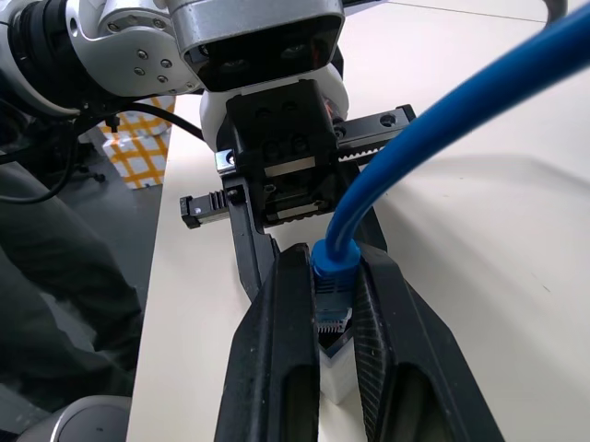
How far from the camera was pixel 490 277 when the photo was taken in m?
0.176

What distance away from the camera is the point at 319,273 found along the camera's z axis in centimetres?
8.1

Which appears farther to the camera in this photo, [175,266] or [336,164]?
[175,266]

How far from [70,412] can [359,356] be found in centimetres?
30.9

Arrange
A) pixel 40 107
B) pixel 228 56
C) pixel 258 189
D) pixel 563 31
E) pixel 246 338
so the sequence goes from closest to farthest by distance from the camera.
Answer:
1. pixel 563 31
2. pixel 246 338
3. pixel 228 56
4. pixel 258 189
5. pixel 40 107

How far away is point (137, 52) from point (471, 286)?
199 millimetres

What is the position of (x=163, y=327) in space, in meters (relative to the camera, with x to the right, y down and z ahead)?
(-0.069, 0.057, 0.197)

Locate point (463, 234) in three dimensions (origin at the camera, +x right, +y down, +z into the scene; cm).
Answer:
(9.4, 0.6, 19.7)

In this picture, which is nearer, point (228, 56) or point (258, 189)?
point (228, 56)

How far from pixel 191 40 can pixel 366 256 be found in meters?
0.070

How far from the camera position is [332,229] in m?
0.075

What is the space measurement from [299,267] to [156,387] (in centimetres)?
13.8

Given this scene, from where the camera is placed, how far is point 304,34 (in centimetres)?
9.8

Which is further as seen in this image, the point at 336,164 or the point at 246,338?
the point at 336,164

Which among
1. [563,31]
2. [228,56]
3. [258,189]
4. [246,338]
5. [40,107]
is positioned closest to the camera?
[563,31]

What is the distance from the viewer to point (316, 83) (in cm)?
13.9

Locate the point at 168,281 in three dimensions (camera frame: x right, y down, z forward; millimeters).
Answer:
(-74, 35, 220)

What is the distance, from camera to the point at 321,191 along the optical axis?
15.7 centimetres

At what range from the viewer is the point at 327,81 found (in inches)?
5.81

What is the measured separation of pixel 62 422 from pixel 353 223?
1.024 feet

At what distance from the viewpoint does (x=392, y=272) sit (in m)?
0.075

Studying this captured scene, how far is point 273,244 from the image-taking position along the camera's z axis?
0.129 metres

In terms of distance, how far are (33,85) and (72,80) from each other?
0.021 m
